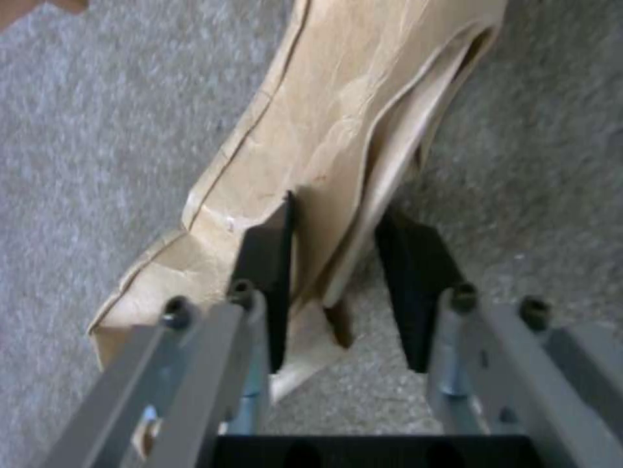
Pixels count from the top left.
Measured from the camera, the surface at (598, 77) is 10.0 cm away.
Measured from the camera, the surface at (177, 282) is 15.4 cm away.
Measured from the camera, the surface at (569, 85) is 10.3 cm away.
